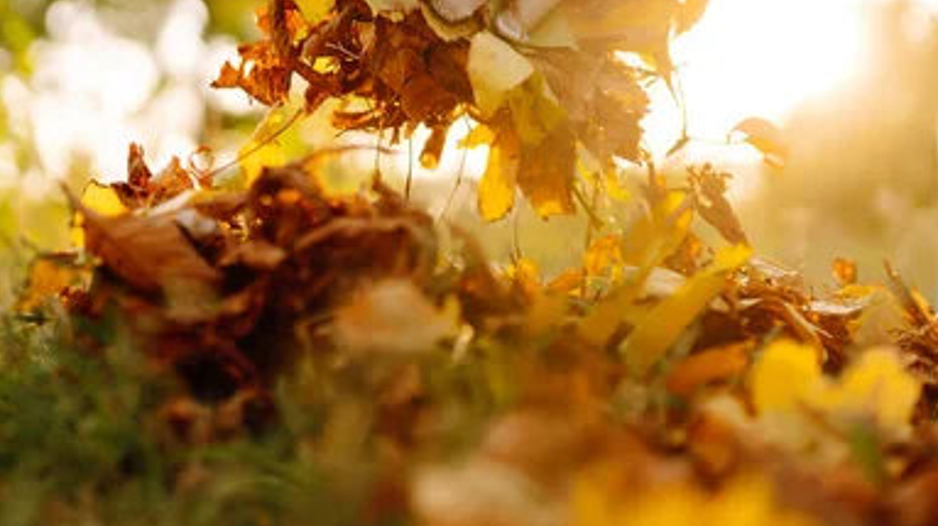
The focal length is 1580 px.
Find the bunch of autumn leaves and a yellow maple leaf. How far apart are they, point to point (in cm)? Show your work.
Bunch of autumn leaves: pixel (417, 50), depth: about 106.8 cm
Yellow maple leaf: pixel (833, 397), depth: about 78.7 cm
Difference across the image: about 27.2 cm
Depth difference = 106.8 - 78.7 = 28.1 cm
Straight-line distance = sqrt(difference across the image^2 + depth difference^2) = sqrt(27.2^2 + 28.1^2) = 39.1 cm
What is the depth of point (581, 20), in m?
1.100
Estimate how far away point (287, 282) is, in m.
0.853
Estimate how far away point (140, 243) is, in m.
0.858
